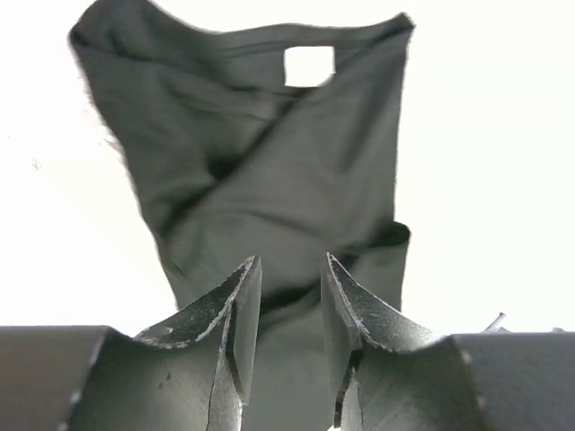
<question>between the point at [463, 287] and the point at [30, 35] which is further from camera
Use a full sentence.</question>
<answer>Between the point at [463, 287] and the point at [30, 35], the object deeper in the scene is the point at [463, 287].</answer>
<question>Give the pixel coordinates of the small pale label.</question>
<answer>[310, 65]</answer>
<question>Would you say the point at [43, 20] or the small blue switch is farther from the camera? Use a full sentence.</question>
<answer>No small blue switch in view, so I can't say.</answer>
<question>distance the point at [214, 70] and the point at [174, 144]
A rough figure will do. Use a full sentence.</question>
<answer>The distance from the point at [214, 70] to the point at [174, 144] is 2 inches.</answer>
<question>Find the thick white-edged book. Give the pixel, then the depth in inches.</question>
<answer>I'd need a view that shows the thick white-edged book, and this one doesn't.</answer>
